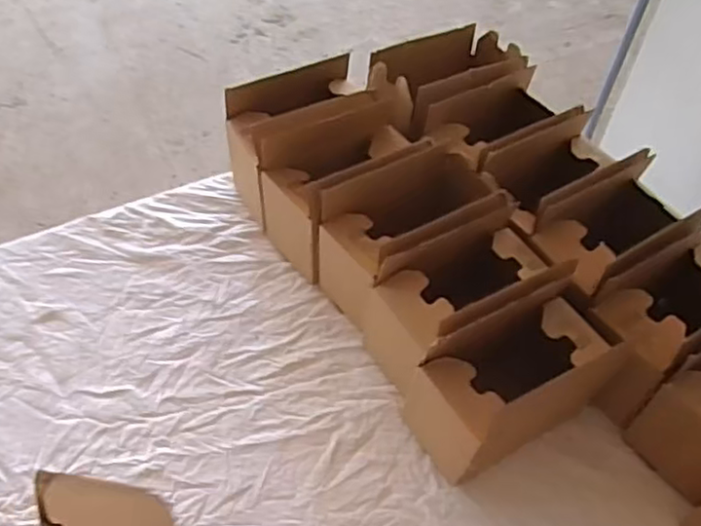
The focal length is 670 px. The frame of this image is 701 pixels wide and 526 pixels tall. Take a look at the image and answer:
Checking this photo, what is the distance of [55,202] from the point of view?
2027 mm

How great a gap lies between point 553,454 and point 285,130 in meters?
0.509

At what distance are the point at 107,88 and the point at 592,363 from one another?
2023 mm

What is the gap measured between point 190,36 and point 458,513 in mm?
2198

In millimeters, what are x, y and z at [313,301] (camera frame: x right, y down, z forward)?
(-49, 51, 900)

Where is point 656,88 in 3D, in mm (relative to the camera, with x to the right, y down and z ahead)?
(563, -321, 1234)

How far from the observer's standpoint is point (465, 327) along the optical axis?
668 mm

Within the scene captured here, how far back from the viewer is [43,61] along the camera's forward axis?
233.4cm

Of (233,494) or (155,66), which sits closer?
(233,494)

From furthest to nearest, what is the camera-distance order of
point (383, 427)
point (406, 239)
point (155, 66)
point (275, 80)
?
1. point (155, 66)
2. point (275, 80)
3. point (383, 427)
4. point (406, 239)

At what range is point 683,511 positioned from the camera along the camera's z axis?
73.6 centimetres

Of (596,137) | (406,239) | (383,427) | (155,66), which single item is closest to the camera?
(406,239)

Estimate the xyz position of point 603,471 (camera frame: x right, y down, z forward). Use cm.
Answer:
(29.1, 24.1, 77.4)

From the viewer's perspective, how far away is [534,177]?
34.94 inches

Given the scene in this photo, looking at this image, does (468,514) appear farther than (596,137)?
No

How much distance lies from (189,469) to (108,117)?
1.739 meters

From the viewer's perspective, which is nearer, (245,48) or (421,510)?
(421,510)

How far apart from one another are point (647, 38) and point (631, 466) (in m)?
0.780

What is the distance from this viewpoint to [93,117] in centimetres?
222.2

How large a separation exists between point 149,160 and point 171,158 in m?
0.071

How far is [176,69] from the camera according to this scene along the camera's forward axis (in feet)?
7.965

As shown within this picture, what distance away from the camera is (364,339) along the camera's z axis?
2.820 ft

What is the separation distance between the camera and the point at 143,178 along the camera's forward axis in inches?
83.17
